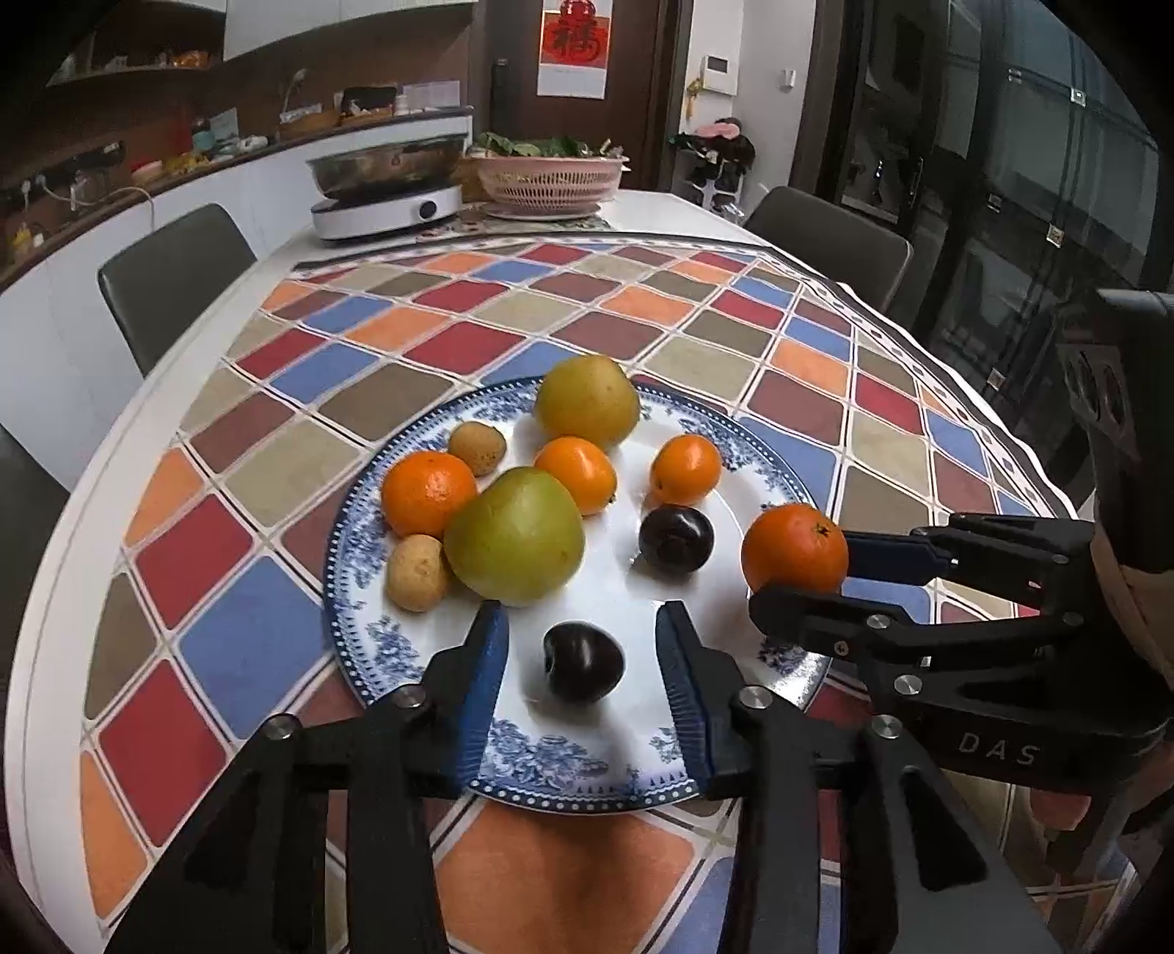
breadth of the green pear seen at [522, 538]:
1.8 inches
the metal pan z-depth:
17.8 inches
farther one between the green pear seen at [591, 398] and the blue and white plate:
the green pear
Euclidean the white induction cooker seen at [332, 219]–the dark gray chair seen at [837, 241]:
30.9 inches
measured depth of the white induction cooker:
18.8 inches
